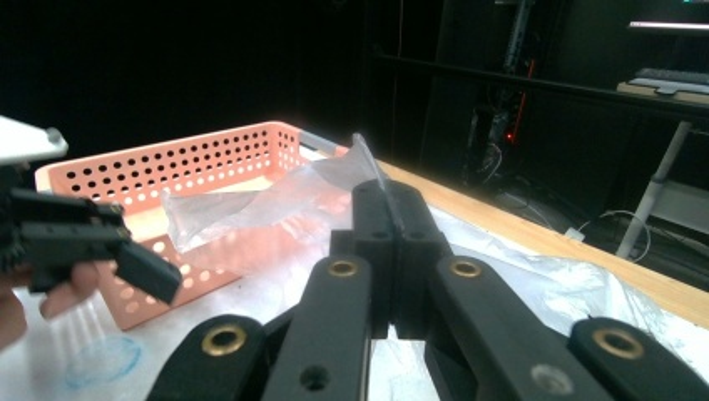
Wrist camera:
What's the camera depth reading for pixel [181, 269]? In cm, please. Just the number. 31
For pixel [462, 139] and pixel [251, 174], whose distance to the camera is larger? pixel [462, 139]
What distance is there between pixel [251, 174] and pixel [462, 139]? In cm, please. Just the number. 135
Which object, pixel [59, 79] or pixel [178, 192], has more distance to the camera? pixel [59, 79]
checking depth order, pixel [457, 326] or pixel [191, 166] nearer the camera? pixel [457, 326]
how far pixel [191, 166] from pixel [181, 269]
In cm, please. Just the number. 21
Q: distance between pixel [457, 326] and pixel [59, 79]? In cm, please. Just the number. 109
